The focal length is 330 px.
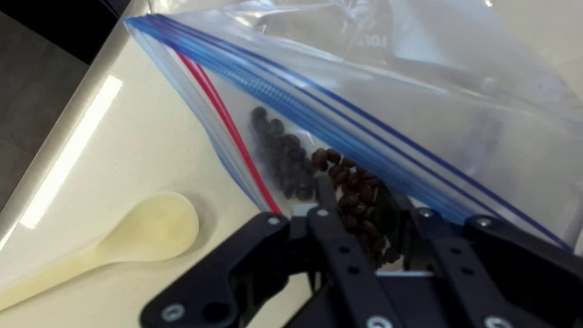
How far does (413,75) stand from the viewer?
0.672 feet

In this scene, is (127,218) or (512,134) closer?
(127,218)

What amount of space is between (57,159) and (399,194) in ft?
0.630

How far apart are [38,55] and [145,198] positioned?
119.4 cm

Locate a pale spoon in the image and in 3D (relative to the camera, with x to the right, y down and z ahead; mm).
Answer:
[159,228], at (-76, 35, 187)

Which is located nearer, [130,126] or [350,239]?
[350,239]

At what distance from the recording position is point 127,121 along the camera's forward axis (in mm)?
199

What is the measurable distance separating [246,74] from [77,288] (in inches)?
6.26

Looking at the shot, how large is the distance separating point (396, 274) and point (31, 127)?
128.8cm

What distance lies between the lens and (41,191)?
0.195m

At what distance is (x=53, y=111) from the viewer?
41.61 inches

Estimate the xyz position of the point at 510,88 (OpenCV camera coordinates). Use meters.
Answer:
(0.138, -0.049, 0.214)

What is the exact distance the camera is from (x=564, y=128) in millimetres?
215

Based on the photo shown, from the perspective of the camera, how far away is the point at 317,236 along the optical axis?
106 millimetres

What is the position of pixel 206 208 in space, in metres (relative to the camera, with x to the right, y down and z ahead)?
(-0.052, 0.026, 0.200)

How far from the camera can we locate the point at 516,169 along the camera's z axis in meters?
0.211

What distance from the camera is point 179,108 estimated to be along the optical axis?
0.202m

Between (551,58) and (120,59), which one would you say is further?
(551,58)
